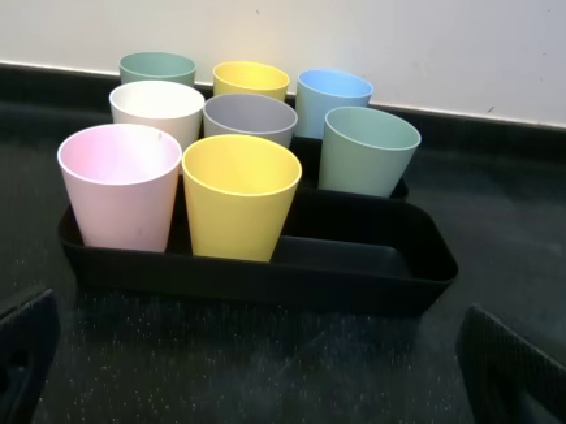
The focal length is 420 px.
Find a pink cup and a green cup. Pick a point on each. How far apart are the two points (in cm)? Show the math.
Pink cup: pixel (120, 158), depth ≈ 28.7 cm
Green cup: pixel (366, 150), depth ≈ 31.0 cm
Offset in the image plane ≈ 17.5 cm
Depth offset = 31.0 - 28.7 = 2.3 cm
Total distance = √(offset in the image plane² + depth offset²) = √(17.5² + 2.3²) = 17.7 cm
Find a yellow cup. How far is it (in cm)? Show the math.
Position in the image: (241, 169)
Edge pixels: (233, 258), (244, 135)
Apparent size = √((244 - 233)² + (258 - 135)²) = 123 px
Actual size ≈ 8.3 cm
Depth = focal length × actual size / apparent size = 420 × 8.3 / 123 = 28.3 cm
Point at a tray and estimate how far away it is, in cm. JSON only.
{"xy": [363, 260], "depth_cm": 33.5}
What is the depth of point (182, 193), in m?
0.304
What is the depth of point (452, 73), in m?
0.465
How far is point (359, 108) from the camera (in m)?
0.367
